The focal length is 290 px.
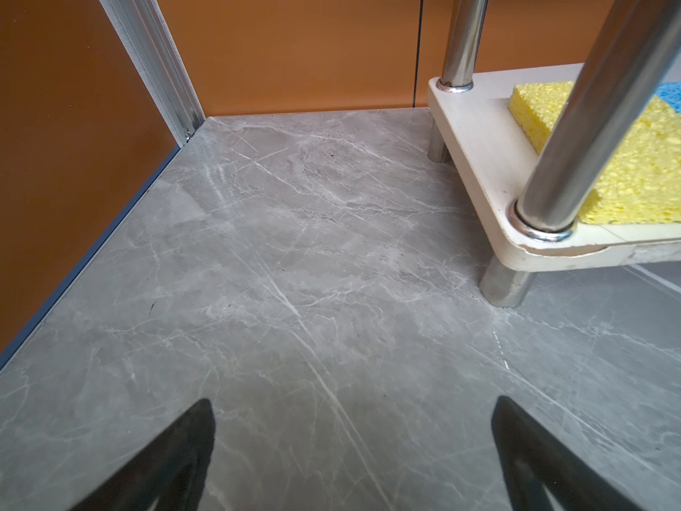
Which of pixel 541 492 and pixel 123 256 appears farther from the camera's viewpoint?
pixel 123 256

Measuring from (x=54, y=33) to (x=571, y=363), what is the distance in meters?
0.481

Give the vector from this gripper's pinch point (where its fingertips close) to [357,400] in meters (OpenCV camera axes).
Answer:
(0.006, 0.025, 0.064)

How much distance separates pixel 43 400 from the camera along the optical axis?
7.14 inches

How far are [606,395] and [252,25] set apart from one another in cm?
47.2

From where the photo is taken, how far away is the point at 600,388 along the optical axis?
0.482ft

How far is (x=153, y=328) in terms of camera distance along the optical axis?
0.668 ft

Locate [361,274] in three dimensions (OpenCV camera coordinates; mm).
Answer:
(15, 13, 211)

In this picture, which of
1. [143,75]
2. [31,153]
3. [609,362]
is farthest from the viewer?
[143,75]

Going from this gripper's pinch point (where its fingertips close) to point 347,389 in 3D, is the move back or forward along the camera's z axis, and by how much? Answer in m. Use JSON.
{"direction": "forward", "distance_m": 0.068}

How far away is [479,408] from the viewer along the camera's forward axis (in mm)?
149

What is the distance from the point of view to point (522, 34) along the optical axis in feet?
1.092

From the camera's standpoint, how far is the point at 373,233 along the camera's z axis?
235 mm

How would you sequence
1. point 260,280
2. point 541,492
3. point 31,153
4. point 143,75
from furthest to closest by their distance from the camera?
point 143,75
point 31,153
point 260,280
point 541,492

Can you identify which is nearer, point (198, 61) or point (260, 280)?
point (260, 280)

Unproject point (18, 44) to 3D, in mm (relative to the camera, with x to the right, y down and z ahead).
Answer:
(-263, -163, 244)

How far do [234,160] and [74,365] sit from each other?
0.222 meters

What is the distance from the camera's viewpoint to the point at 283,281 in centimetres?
21.6

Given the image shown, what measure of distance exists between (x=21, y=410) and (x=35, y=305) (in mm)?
91

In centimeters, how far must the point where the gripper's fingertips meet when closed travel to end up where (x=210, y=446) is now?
4.6

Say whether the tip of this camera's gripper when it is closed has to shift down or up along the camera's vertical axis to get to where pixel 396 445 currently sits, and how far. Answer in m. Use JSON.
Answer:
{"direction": "down", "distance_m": 0.040}

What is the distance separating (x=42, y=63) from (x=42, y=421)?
0.279m

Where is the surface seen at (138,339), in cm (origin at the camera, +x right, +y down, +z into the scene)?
(-13.5, 5.2, 20.0)

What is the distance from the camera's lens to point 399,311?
7.41 inches

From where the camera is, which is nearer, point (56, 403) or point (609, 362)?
point (609, 362)

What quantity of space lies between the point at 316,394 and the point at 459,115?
0.205 meters

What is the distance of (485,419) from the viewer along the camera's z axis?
0.477 feet
